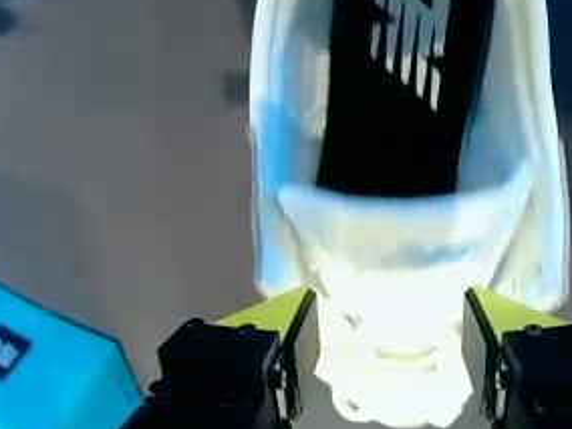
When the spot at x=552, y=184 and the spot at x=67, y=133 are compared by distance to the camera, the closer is the spot at x=552, y=184.
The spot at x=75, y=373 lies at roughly thirty-two centimetres from the camera.
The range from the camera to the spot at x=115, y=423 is thirty-five centimetres.
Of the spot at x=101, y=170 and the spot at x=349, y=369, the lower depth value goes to the spot at x=349, y=369.
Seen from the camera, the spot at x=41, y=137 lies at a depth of twenty-seven centimetres.
